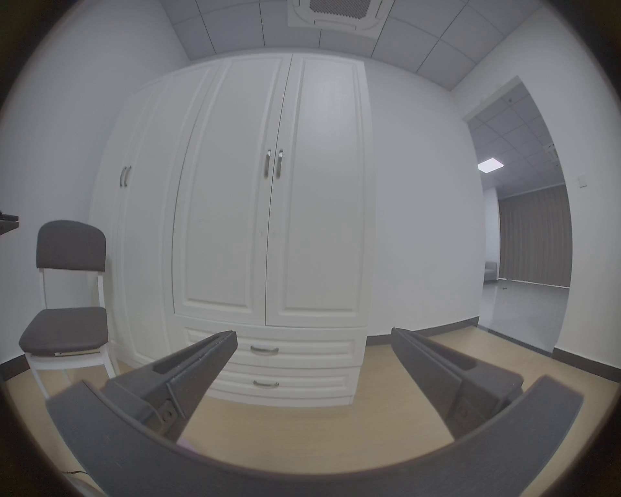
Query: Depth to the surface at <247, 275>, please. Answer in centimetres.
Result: Maybe 58.2cm.
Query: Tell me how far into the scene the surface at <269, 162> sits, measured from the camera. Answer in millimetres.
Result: Close to 580mm.
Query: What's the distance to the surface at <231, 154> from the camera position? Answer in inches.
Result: Depth: 22.4in.
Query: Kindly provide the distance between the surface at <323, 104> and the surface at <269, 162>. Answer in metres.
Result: ~0.371m
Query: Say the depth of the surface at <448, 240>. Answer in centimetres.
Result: Roughly 124.8cm from the viewpoint.
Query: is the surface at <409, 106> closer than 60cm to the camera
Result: No.
